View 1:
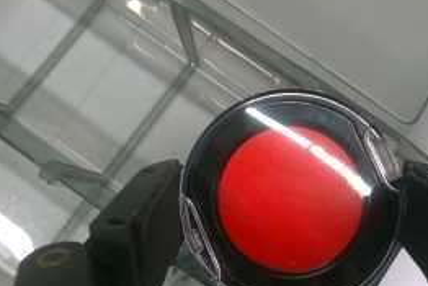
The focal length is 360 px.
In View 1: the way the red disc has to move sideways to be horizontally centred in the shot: left.
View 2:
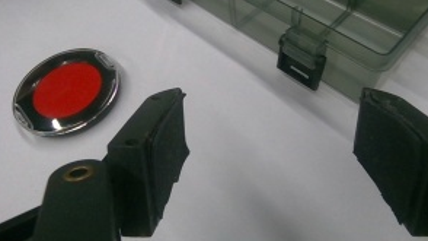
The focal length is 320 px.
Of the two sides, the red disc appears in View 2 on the left.
